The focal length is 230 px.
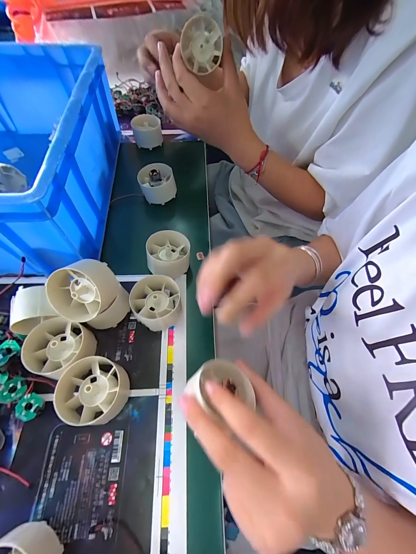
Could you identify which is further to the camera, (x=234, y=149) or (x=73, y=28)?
(x=73, y=28)

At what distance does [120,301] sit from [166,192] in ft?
0.60

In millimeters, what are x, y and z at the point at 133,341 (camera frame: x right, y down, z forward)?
(-81, 69, 247)

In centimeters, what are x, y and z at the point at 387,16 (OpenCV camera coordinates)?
(18.0, -26.2, 23.0)

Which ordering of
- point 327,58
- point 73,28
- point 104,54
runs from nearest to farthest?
point 327,58
point 73,28
point 104,54

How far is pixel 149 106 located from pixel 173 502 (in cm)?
61.4

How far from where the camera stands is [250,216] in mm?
551

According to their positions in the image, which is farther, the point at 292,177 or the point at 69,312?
the point at 292,177

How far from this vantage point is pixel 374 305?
0.21m

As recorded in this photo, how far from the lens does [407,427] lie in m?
0.18

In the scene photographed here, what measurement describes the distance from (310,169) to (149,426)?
43.0 cm

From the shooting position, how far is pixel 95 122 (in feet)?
1.10

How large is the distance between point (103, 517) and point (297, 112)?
0.54 metres

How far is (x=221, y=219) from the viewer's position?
549 millimetres

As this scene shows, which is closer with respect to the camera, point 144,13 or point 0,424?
point 0,424

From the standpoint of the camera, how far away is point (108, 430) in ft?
0.68

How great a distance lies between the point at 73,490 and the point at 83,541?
0.107 ft

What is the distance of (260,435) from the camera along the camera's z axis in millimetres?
144

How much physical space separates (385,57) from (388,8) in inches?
1.64

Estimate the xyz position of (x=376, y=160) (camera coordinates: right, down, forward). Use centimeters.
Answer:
(21.7, -15.0, 29.4)

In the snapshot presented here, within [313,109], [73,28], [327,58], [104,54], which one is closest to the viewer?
[327,58]

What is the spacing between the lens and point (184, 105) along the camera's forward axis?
306 millimetres

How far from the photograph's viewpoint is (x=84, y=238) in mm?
273
